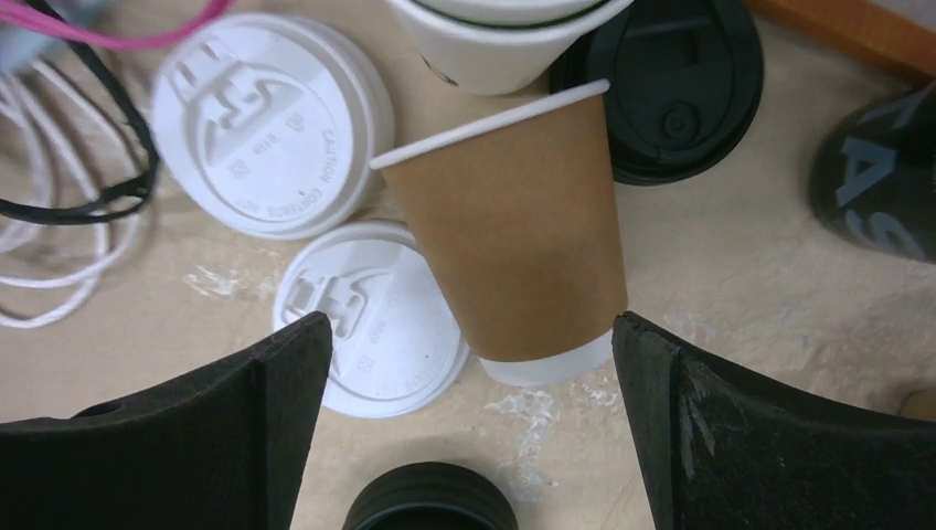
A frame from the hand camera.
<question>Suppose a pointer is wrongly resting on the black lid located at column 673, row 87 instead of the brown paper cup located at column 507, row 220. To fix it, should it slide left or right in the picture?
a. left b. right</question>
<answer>a</answer>
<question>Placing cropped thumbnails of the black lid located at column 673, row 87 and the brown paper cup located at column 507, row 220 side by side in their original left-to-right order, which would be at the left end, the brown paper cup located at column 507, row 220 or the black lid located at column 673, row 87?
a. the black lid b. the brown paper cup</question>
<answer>b</answer>
